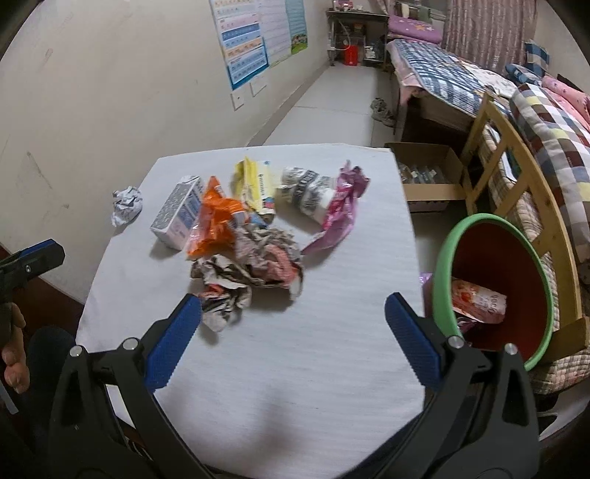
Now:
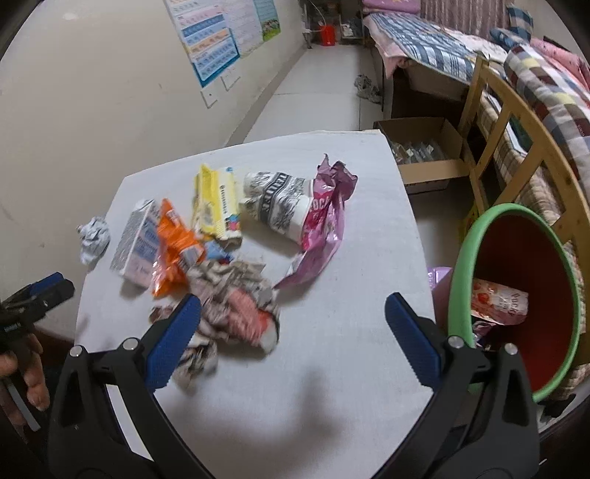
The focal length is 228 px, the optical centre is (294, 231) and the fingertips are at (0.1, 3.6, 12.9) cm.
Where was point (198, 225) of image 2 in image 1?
[243, 198]
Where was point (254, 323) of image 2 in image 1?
[287, 270]
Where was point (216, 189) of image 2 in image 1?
[255, 176]
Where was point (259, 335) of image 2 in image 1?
[289, 280]
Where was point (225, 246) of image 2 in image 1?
[262, 218]
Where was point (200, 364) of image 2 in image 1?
[232, 307]
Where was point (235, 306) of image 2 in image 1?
[275, 255]
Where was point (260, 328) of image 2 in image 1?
[291, 275]
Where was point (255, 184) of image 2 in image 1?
[292, 175]
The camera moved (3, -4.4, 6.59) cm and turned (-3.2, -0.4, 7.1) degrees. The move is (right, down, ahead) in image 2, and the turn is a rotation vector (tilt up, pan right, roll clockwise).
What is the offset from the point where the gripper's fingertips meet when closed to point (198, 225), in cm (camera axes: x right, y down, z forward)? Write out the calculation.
Same point in image 1: (243, 198)
Lens distortion: too large to triangulate
Estimated depth ≈ 22.1 cm
Right of the camera ≈ -10.0 cm
Down from the camera ≈ -0.7 cm
From the fingertips = (right, down, depth) − fingertips = (-10.0, -0.7, 22.1) − (0.1, 3.6, 12.9) = (-10.1, -4.3, 9.2) cm
Between the fingers? no
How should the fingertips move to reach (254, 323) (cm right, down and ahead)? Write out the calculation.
Same point in image 1: (287, 270)
Lens distortion: too large to triangulate
Estimated depth ≈ 16.2 cm
Right of the camera ≈ -3.1 cm
Down from the camera ≈ 7.0 cm
From the fingertips = (right, down, depth) − fingertips = (-3.1, 7.0, 16.2) − (0.1, 3.6, 12.9) = (-3.2, 3.4, 3.3) cm
Between the fingers? no
